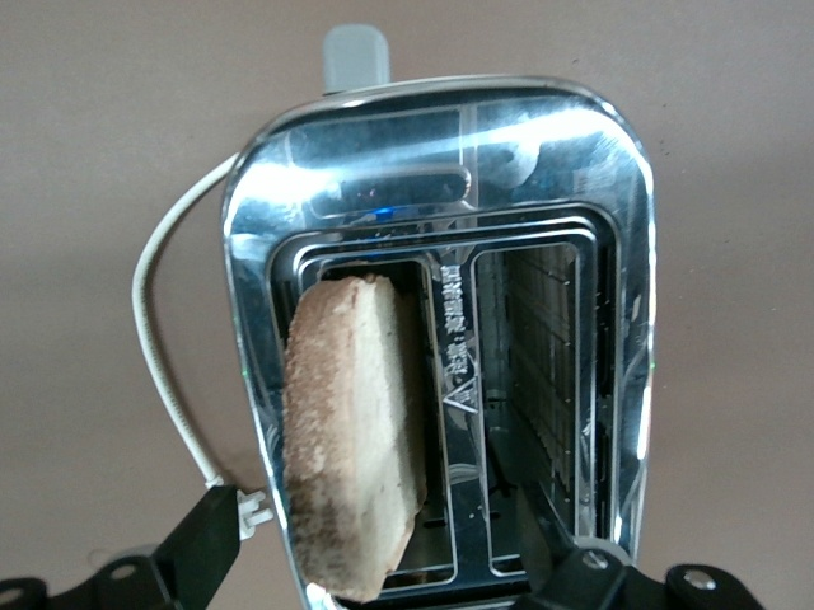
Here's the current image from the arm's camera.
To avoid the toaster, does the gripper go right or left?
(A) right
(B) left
B
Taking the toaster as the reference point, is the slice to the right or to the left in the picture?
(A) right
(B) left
B
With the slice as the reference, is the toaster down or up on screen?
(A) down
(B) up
B
